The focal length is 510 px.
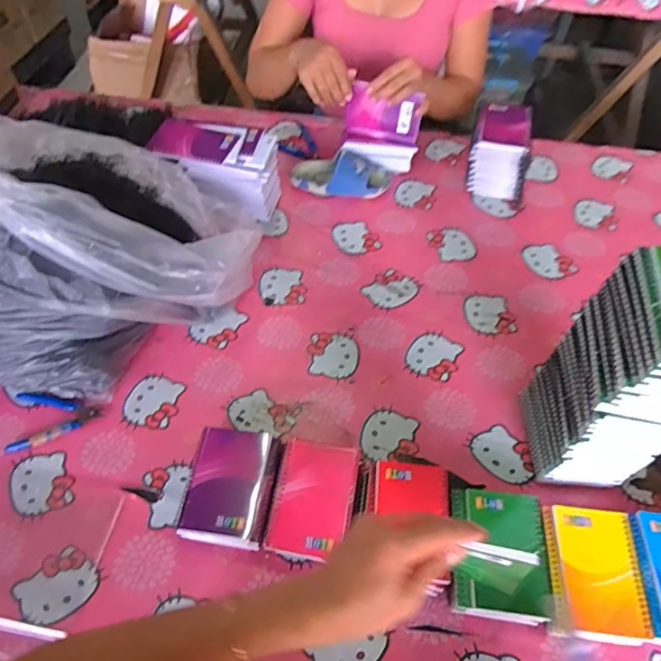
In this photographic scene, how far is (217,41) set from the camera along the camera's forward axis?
2414 mm

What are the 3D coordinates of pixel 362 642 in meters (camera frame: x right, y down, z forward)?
(0.034, 0.325, 0.493)

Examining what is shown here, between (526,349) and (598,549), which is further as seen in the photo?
(526,349)

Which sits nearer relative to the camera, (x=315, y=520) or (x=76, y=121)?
(x=315, y=520)

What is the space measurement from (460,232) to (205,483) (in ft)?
2.069

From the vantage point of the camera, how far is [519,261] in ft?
2.919

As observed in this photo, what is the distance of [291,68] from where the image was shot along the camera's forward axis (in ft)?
3.393

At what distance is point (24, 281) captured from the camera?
1.999ft

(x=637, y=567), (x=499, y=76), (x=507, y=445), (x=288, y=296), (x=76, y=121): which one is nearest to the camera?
(x=637, y=567)

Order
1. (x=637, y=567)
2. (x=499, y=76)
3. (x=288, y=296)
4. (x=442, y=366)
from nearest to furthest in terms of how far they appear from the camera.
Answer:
(x=637, y=567) → (x=442, y=366) → (x=288, y=296) → (x=499, y=76)

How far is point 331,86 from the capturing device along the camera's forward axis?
3.123 feet

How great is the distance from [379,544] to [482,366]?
1.491 feet

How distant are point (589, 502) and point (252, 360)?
46.8 cm

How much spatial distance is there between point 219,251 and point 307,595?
45.7 cm

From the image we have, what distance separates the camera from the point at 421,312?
806 millimetres

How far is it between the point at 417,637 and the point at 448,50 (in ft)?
3.599

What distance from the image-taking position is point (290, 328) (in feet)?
2.528

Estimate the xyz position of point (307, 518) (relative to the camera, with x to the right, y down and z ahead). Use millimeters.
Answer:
(-26, 217, 561)

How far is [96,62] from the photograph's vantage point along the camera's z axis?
2.418 metres

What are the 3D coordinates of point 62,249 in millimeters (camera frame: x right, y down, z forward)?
(-307, -89, 588)

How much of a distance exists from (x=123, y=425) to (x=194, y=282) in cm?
20.9

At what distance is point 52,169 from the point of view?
659 millimetres

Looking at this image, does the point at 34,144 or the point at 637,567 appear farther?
the point at 34,144
